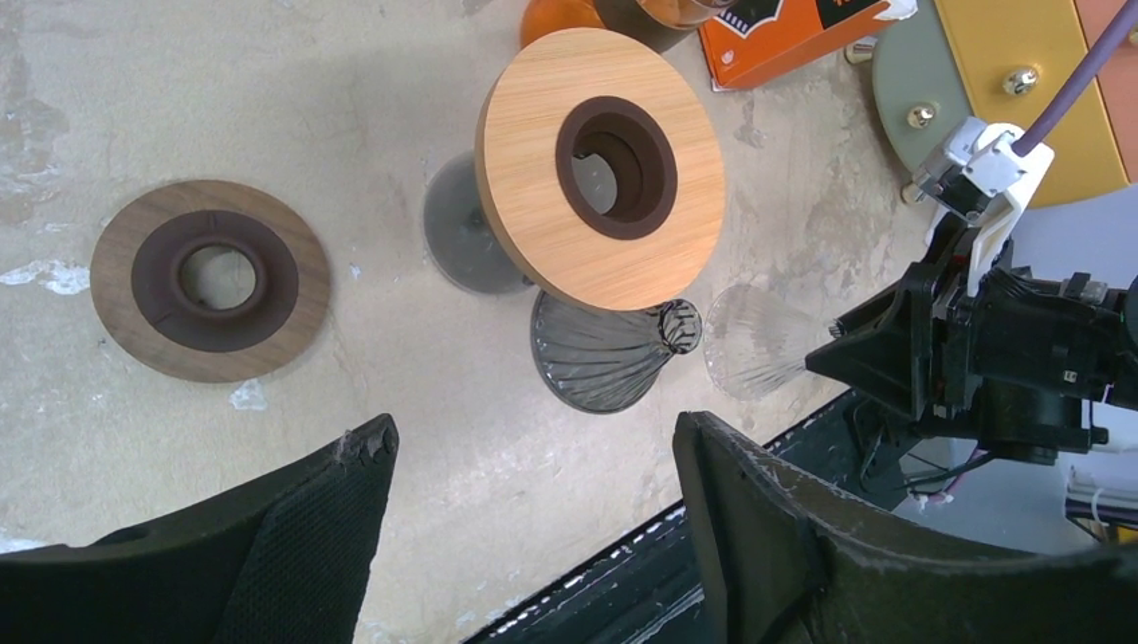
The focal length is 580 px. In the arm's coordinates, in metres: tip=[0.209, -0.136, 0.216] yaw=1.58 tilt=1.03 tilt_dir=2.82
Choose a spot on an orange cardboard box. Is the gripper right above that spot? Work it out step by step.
Orange cardboard box: pixel (768, 34)
Spot straight below the gripper: (386, 407)
Offset right in the picture ≈ 0.246 m
Offset up in the picture ≈ 0.271 m
Picture right, in the arm's axes = (cos(yaw), sin(yaw)) = (cos(1.58), sin(1.58)) = (-0.009, 1.000)
Picture up, in the arm's axes = (-sin(yaw), cos(yaw)) = (-1.000, -0.009)
Move = offset right × picture right + offset up × picture up = 0.246 × (-0.009, 1.000) + 0.271 × (-1.000, -0.009) = (-0.273, 0.244) m
Goal = tip + move = (0.209, -0.136) + (-0.273, 0.244) = (-0.064, 0.108) m
Length of the move = √((-0.273)² + 0.244²) = 0.366 m
Lined up (within 0.02 m)? 0.366 ≥ 0.02, so no
